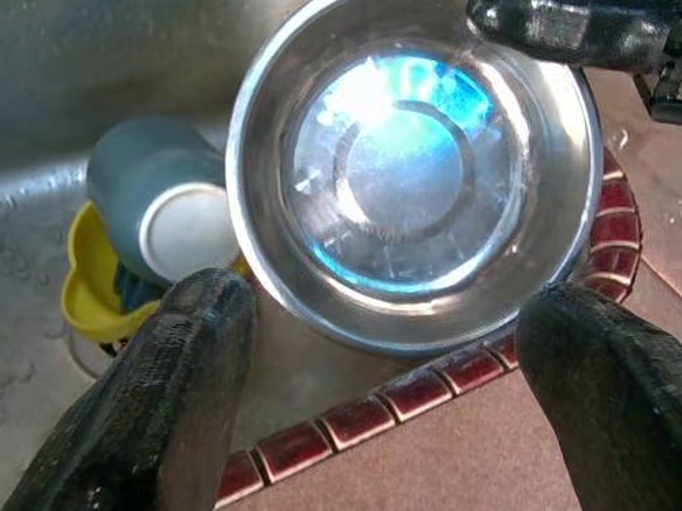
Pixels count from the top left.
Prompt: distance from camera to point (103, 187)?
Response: 0.301 meters

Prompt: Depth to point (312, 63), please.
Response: 0.213 meters

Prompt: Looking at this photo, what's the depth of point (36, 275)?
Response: 0.379 meters

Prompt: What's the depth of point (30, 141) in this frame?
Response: 0.389 meters

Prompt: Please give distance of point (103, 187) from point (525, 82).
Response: 0.223 meters

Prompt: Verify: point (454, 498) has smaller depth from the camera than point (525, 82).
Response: yes

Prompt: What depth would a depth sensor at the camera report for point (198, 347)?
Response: 0.073 meters

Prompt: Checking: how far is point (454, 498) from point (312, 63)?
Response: 0.161 meters

